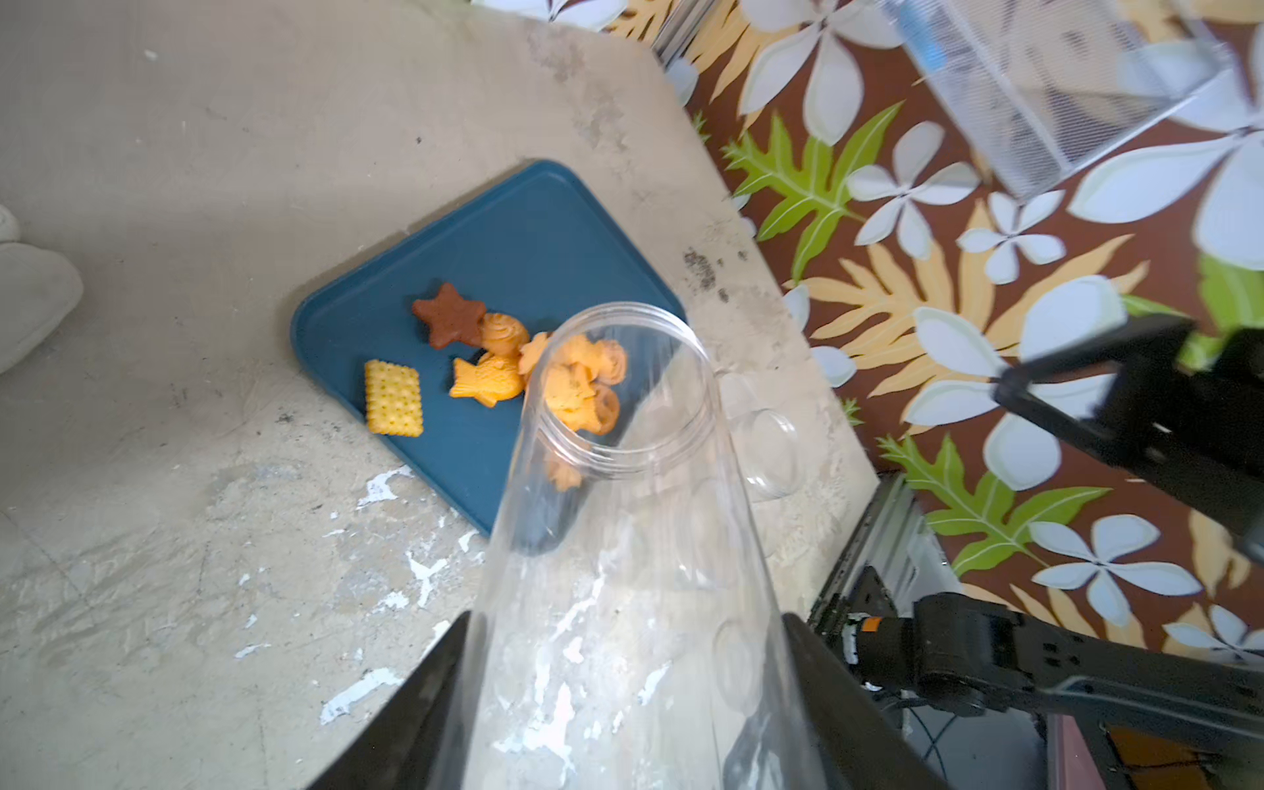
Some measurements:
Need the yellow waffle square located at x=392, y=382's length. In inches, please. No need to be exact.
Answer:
Around 2 in, longest side.
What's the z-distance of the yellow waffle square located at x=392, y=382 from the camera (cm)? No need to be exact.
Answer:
28 cm or so.
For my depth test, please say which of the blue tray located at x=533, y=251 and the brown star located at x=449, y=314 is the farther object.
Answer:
The blue tray, I'd say.
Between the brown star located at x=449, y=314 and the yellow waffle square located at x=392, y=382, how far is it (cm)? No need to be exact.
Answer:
I get 6 cm.
